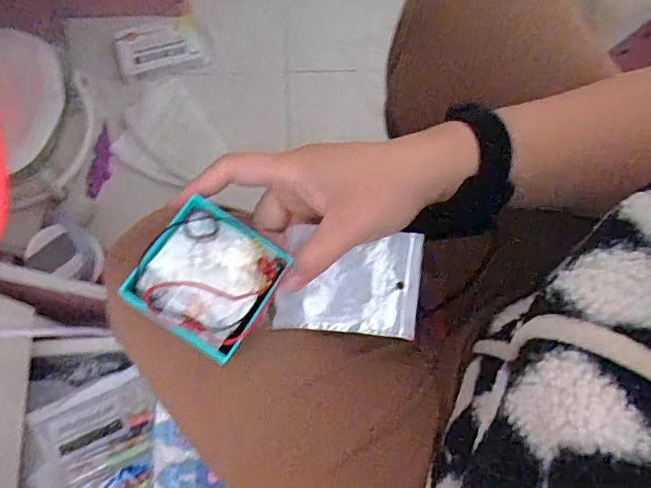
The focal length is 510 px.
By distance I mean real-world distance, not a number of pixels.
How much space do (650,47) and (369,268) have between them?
0.619 metres

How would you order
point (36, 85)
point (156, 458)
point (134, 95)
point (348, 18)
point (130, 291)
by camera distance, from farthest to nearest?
point (348, 18)
point (134, 95)
point (36, 85)
point (156, 458)
point (130, 291)

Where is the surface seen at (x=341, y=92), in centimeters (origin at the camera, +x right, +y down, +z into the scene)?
(2.8, -27.3, 92.2)

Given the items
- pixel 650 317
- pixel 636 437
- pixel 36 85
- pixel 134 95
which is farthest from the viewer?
pixel 134 95

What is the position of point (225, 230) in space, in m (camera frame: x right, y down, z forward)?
(-0.060, -0.008, 0.303)

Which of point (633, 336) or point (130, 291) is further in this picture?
point (130, 291)

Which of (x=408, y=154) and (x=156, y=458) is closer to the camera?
(x=408, y=154)

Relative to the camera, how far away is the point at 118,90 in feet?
2.795

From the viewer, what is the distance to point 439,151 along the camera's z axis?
31.4 centimetres

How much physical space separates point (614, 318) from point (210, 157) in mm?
717

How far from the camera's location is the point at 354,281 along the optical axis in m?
0.336

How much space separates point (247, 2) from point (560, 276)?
1.029 meters

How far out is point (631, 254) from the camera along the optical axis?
0.215 m

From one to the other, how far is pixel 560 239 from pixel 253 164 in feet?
0.688

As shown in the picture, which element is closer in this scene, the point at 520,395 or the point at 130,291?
the point at 520,395

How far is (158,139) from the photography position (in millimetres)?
847

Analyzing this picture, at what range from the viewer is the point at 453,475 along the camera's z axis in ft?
0.932

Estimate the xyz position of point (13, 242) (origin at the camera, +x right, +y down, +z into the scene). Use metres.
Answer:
(-0.464, -0.002, 0.730)

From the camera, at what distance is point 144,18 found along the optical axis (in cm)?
91.4

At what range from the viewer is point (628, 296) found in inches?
8.06

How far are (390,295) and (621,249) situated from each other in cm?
14.8

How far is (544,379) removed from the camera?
0.204 m

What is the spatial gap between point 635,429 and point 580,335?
3.7cm
